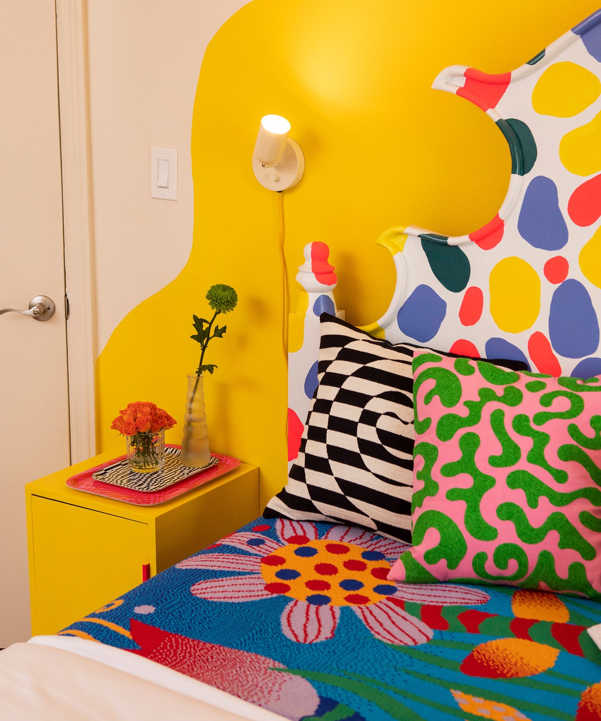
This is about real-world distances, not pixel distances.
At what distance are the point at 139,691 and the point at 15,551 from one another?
1.50 m

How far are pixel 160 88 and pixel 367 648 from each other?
154cm

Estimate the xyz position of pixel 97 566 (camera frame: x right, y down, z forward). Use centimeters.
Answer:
(-49, 50, 156)

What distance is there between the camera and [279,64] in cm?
163

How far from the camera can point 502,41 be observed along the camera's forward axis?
1.39 meters

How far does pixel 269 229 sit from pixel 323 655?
113cm

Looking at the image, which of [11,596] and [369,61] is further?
[11,596]

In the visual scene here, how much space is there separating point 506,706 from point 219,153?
146 centimetres

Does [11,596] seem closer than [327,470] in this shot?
No

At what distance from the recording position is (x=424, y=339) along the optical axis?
4.84ft

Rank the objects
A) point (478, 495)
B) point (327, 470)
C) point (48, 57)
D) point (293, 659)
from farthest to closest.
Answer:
point (48, 57) → point (327, 470) → point (478, 495) → point (293, 659)

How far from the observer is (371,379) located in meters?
1.32

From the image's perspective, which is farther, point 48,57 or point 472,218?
point 48,57

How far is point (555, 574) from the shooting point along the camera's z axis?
3.34 ft

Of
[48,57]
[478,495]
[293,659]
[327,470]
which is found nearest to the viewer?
[293,659]

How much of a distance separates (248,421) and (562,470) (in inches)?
38.2

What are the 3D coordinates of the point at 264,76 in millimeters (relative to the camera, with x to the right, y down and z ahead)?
(-92, -729, 1653)

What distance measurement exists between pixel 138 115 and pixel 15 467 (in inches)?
44.0

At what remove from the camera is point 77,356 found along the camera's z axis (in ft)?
6.57

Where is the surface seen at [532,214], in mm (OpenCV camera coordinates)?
(475, -299, 1318)

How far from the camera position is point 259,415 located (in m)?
1.80

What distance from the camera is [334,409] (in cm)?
133

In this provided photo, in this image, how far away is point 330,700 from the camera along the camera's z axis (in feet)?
2.59
